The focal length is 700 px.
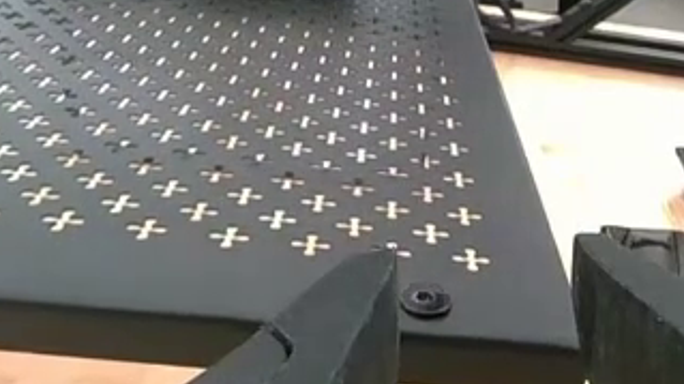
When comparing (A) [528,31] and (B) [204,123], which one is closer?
(B) [204,123]

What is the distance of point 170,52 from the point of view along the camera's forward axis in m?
0.23

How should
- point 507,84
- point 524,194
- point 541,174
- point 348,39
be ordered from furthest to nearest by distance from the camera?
point 507,84
point 541,174
point 348,39
point 524,194

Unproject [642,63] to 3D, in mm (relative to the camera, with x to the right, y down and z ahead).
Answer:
(340, -145, 746)

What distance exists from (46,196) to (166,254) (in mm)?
33

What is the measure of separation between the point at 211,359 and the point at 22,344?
3.3 centimetres

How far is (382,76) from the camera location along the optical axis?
222 millimetres

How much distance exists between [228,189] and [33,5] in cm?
13.7

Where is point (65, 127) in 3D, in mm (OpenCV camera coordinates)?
(-68, -16, 178)

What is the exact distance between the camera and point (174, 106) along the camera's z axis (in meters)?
0.19

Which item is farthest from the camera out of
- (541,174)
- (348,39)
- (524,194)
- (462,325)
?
(541,174)

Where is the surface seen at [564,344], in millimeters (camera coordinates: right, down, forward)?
(40, 27, 122)

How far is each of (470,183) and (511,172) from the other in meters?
0.01

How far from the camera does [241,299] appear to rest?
0.422ft

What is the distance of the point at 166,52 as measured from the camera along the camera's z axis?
0.737 feet

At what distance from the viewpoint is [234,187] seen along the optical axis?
0.16 metres

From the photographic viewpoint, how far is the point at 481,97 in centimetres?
21.2

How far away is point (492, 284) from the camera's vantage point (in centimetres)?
13.3

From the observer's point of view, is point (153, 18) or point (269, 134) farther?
point (153, 18)

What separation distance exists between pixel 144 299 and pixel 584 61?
71.7cm

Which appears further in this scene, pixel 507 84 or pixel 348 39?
pixel 507 84

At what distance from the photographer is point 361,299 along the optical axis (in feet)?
0.27

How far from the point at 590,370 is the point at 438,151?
91 mm
